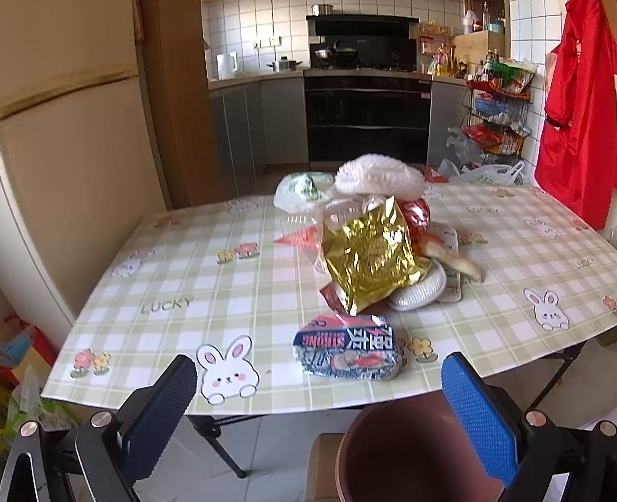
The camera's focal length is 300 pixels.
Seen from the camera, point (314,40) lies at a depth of 2.094 meters.
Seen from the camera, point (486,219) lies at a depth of 0.606 meters.
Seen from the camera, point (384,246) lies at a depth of 0.391 meters.
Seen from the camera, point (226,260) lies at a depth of 0.528 meters.
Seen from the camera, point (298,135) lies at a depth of 2.170 meters.
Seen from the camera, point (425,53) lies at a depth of 2.038 meters.
